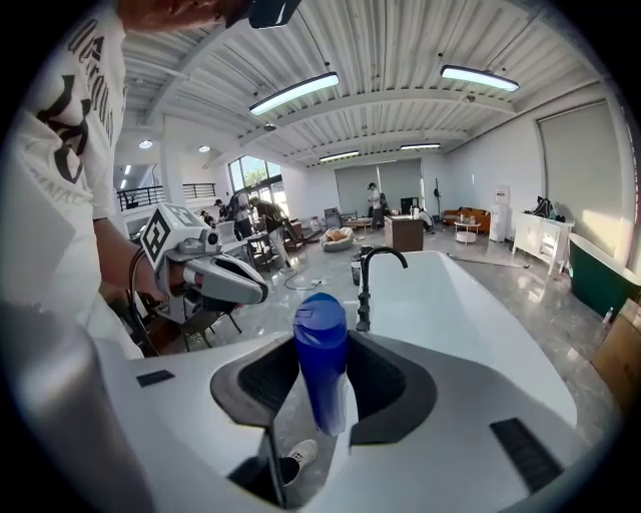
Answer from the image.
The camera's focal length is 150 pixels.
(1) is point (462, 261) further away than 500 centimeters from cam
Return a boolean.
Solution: false
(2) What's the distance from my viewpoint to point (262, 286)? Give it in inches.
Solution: 8.1 inches
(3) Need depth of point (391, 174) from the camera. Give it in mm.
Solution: 4623 millimeters
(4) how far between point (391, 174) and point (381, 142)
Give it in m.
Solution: 1.218 meters
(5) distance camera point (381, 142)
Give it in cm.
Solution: 374.8 centimeters
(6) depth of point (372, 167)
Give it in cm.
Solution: 470.1 centimeters
